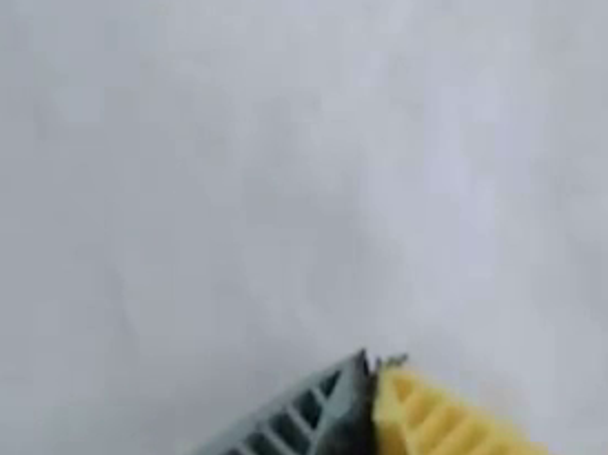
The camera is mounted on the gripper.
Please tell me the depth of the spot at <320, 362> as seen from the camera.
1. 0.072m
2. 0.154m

2

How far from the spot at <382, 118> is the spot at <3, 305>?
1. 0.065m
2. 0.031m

1

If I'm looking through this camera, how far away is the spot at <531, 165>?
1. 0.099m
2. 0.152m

2

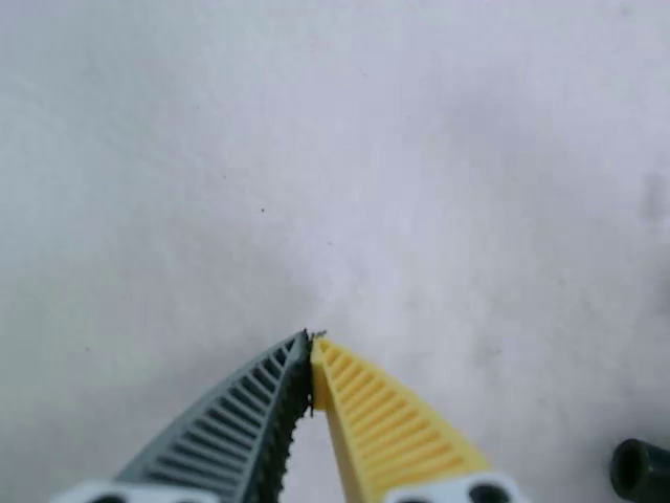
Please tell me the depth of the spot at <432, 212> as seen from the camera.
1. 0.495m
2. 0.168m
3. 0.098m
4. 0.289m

2

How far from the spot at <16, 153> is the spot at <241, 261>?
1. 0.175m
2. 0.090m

2

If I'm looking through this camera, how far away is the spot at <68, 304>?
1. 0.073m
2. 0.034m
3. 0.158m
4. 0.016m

3

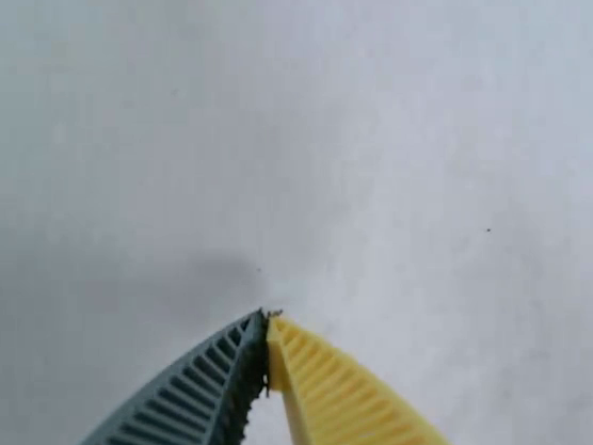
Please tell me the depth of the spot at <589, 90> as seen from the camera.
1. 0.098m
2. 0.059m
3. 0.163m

3

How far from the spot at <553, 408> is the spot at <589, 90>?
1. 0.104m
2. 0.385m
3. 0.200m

1

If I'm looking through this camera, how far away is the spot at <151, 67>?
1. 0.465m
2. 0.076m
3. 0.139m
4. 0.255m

3

